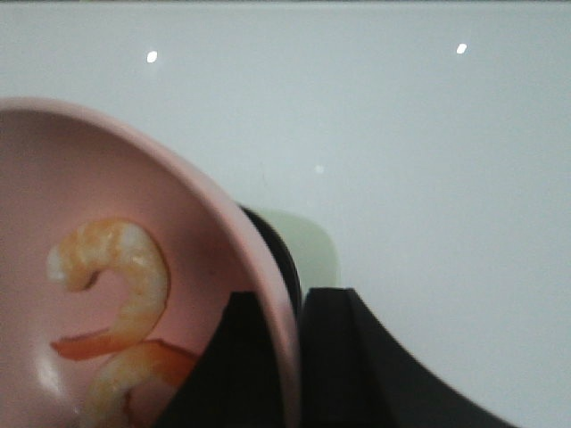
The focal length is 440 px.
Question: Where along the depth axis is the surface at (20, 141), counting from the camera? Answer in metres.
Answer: 0.123 metres.

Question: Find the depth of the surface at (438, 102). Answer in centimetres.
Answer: 41.9 centimetres.

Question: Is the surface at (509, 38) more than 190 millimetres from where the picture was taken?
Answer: Yes.

